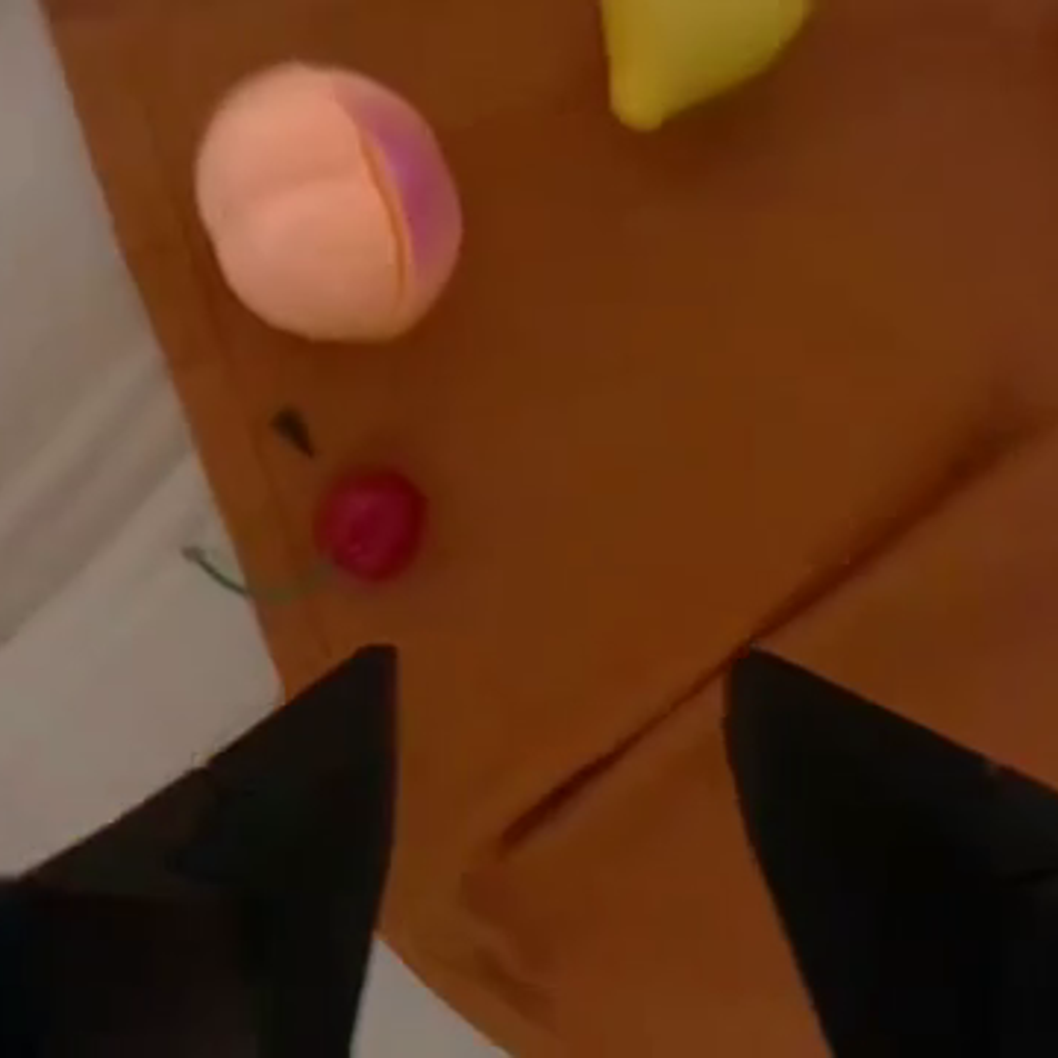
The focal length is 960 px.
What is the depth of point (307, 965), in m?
0.071
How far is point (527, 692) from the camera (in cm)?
23.5
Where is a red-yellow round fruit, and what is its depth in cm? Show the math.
Pixel: (327, 201)
Edges: (276, 66), (381, 340)
Size in pixels = √((381 − 276)² + (340 − 66)²) = 293 px
Real size ≈ 5.4 cm
Distance from the camera = focal length × real size / size in pixels = 960 × 5.4 / 293 = 17.7 cm
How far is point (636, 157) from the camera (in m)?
0.216
